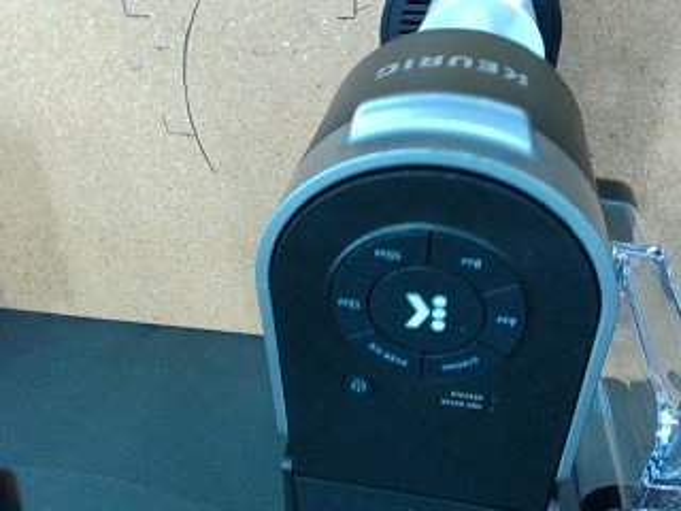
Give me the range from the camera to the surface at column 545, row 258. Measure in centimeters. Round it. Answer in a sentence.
The surface at column 545, row 258 lies at roughly 20 centimeters from the camera.
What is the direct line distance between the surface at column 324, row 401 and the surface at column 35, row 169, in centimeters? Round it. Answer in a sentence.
The distance from the surface at column 324, row 401 to the surface at column 35, row 169 is 48 centimeters.
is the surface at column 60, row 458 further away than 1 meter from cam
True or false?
false
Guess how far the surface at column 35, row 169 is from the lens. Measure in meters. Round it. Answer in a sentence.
The surface at column 35, row 169 is at a depth of 0.62 meters.
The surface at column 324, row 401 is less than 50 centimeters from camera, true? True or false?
true
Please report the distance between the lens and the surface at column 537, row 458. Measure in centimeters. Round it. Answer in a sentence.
The z-distance from the camera to the surface at column 537, row 458 is 25 centimeters.
